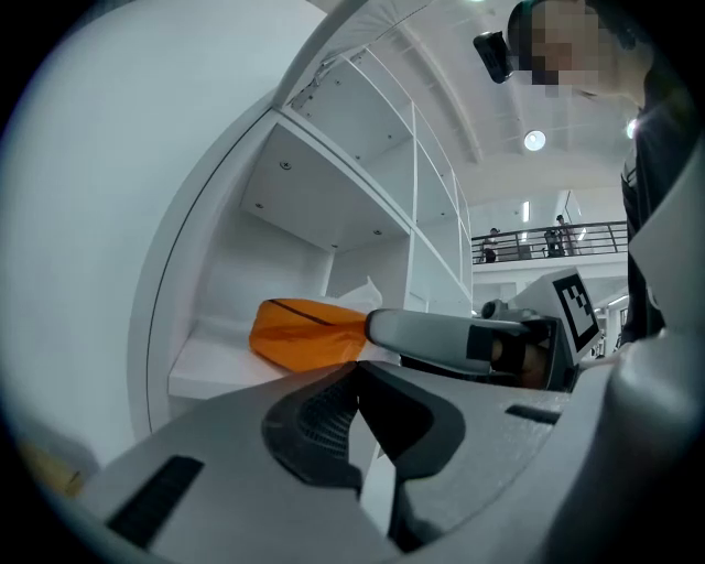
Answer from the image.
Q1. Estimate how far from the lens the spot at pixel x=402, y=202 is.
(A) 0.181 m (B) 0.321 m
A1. B

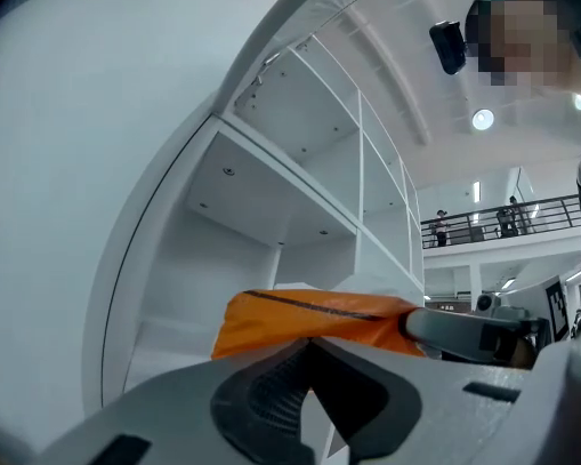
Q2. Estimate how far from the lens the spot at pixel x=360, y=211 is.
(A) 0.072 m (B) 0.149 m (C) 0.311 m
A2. C

